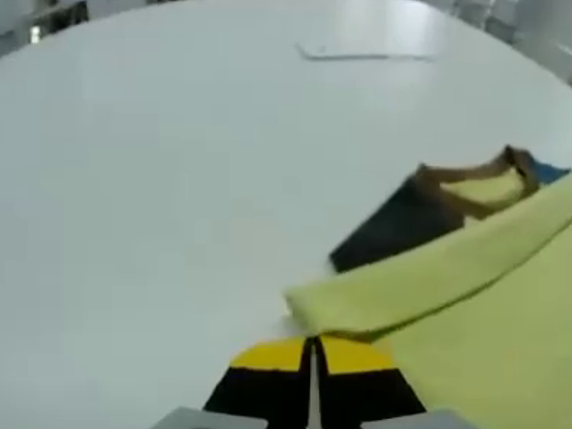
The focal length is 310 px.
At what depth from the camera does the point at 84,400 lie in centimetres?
11.0

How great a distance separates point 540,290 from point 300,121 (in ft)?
0.769

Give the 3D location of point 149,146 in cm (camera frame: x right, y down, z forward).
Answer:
(-11.5, -5.6, 23.8)

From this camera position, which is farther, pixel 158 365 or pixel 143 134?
pixel 143 134

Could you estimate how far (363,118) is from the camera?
0.276 m

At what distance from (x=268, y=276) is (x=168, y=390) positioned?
3.15 inches

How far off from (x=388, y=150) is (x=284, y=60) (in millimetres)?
206

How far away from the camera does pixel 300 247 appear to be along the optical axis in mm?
178

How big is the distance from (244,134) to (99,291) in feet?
0.541

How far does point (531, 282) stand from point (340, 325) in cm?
13.6

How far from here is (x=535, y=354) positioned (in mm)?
122

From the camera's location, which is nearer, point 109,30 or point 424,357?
point 424,357

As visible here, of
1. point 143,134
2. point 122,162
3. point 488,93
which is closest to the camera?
point 122,162

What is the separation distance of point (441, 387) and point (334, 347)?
0.222 feet

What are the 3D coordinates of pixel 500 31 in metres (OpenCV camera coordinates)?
(2.266, -1.970, 2.323)

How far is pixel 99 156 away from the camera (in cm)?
23.0

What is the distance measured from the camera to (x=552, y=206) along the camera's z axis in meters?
0.194

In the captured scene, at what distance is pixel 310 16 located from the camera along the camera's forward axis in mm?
550

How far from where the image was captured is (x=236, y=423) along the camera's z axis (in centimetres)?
6.2

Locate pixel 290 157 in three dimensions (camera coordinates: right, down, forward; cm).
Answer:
(0.3, -4.2, 23.2)

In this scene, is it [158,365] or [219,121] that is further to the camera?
[219,121]

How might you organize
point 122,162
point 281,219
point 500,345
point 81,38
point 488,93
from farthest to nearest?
point 81,38 → point 488,93 → point 122,162 → point 281,219 → point 500,345

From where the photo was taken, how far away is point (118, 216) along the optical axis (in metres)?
0.188
